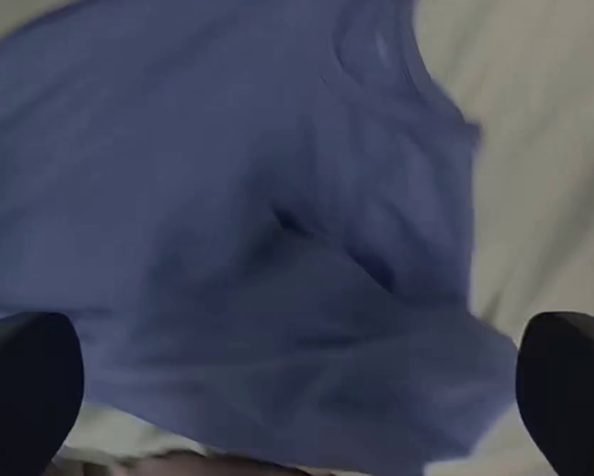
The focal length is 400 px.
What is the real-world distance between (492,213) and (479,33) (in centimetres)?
15.5

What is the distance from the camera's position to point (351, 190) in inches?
9.06

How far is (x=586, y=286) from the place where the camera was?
17.8 centimetres

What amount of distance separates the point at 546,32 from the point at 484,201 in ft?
0.540

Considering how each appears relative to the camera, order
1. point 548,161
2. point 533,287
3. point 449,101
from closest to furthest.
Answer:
point 533,287 → point 548,161 → point 449,101

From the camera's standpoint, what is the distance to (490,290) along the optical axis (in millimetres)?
193

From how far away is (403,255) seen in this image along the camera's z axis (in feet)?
0.685

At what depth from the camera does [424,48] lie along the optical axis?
0.878ft

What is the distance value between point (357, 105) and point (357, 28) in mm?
81

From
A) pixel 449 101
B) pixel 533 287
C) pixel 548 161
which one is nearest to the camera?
pixel 533 287

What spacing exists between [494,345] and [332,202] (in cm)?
11.7

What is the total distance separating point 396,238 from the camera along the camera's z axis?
0.699 feet

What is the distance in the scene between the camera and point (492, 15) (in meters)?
0.265

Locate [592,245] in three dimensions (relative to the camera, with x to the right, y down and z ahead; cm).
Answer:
(16.0, 1.4, 18.5)

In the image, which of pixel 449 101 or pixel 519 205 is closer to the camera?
pixel 519 205

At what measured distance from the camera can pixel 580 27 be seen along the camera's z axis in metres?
0.240

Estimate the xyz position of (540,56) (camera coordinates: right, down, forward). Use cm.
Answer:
(18.2, -12.2, 24.0)

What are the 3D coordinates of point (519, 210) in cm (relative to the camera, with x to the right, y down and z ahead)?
(12.4, -0.9, 20.4)

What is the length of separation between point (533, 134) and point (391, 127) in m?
0.092

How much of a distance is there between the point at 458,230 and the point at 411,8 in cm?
19.5

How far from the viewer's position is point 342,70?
269 millimetres

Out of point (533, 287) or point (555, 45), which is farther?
point (555, 45)

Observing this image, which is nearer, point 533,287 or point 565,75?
point 533,287
